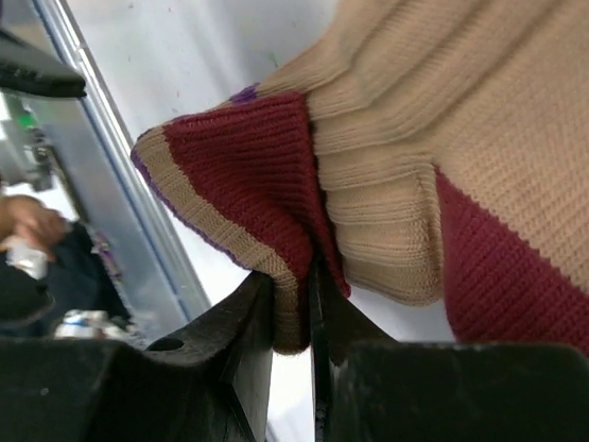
**Distance of the surface at <263, 167> relative to the surface at <431, 312> in cm?**
7.0 cm.

**From the camera, how far is the surface at <133, 215> in cm?**
40.7 cm.

**How do the surface at <263, 167> and the surface at <131, 48> compare, which is closer to the camera?**
The surface at <263, 167>.

**Checking: how far is the surface at <408, 325> from my camera right now in cm?**
14.4 cm.

**Tell me the distance from the viewpoint to the surface at <198, 250>. In cm, please.**
30.3 cm.

**From where the camera sits, does the surface at <431, 312> lie nearer than the surface at <526, 208>?**
No.

